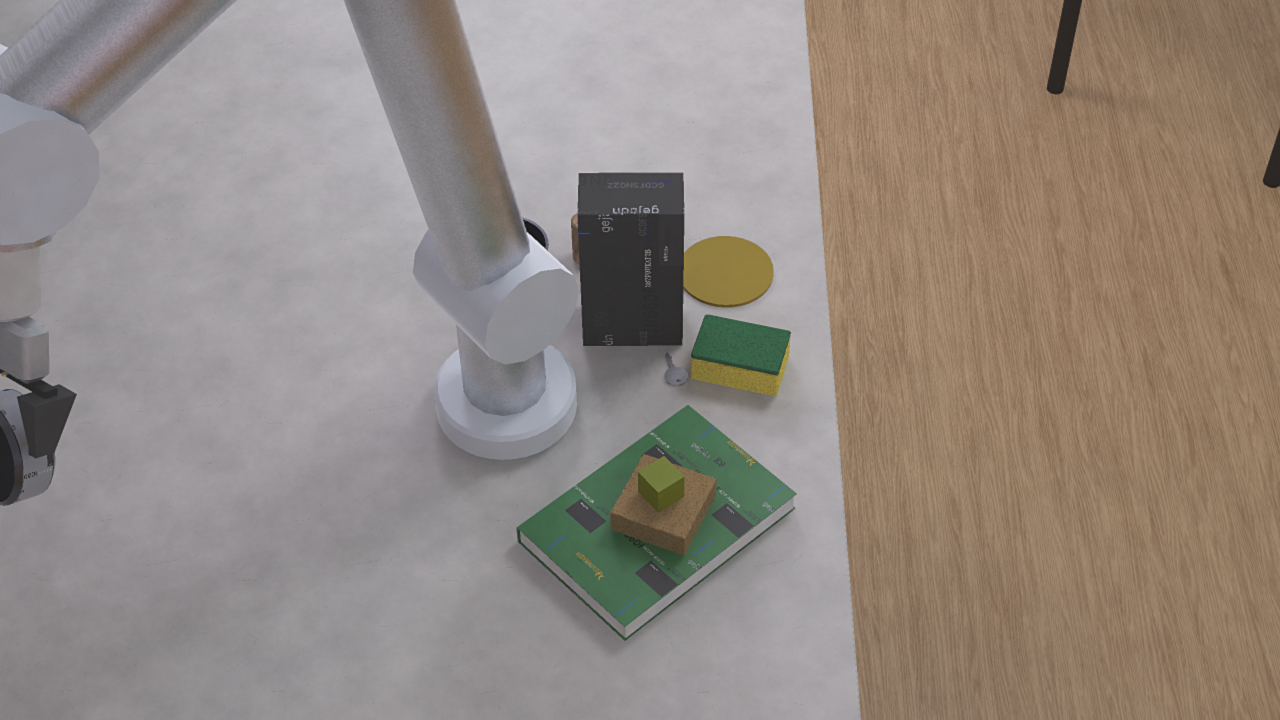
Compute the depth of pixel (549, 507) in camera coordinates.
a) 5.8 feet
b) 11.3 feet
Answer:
a) 5.8 feet
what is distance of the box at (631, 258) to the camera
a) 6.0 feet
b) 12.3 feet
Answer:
a) 6.0 feet
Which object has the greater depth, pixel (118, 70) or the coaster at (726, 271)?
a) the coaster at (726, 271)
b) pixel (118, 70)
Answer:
a) the coaster at (726, 271)
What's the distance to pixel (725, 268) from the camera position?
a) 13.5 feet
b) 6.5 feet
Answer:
b) 6.5 feet
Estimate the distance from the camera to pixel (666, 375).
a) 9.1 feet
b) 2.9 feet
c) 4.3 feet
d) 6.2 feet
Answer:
d) 6.2 feet
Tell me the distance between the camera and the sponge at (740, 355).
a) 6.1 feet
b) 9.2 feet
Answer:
a) 6.1 feet
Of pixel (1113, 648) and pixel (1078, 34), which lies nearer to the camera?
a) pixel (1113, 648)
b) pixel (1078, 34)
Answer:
a) pixel (1113, 648)
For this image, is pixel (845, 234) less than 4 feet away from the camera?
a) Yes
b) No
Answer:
b) No
